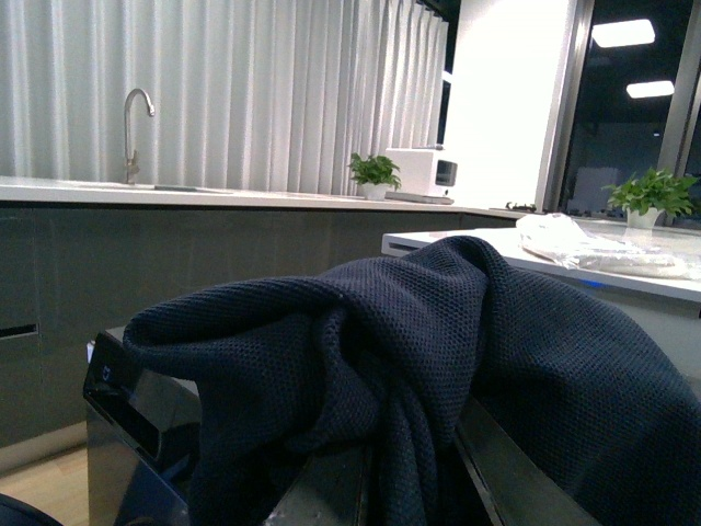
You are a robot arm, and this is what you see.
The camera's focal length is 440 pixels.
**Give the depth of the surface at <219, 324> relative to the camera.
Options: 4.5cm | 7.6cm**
7.6cm

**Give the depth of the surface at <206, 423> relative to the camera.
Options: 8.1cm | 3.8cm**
8.1cm

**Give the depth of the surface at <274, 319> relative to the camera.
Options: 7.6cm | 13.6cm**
7.6cm

